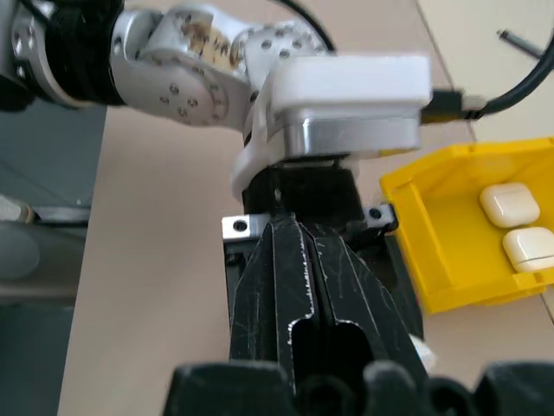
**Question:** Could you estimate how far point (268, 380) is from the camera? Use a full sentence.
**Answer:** Point (268, 380) lies at roughly 45 millimeters from the camera.

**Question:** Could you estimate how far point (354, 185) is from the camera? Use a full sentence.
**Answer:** Point (354, 185) lies at roughly 148 millimeters from the camera.

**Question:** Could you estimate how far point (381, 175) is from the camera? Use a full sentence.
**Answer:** Point (381, 175) lies at roughly 325 millimeters from the camera.

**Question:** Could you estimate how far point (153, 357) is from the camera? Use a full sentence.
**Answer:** Point (153, 357) lies at roughly 229 millimeters from the camera.

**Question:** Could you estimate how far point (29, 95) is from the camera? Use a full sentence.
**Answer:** Point (29, 95) lies at roughly 220 millimeters from the camera.

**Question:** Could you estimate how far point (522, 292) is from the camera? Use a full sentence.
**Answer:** Point (522, 292) lies at roughly 234 millimeters from the camera.

